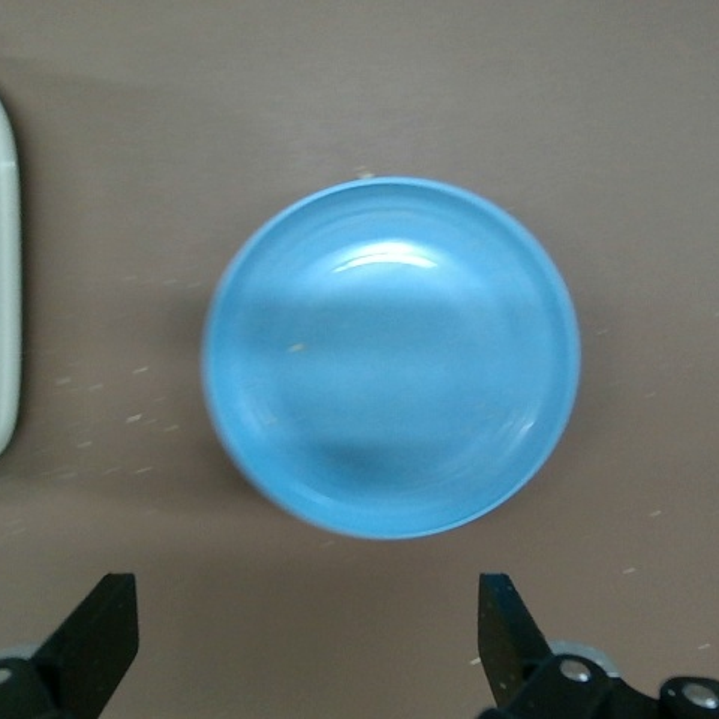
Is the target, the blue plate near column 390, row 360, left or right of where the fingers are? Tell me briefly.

From what I can see, right.

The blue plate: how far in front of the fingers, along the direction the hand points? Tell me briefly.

Something like 171 mm.

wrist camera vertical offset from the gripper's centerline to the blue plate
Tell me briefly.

Roughly 51 mm up.

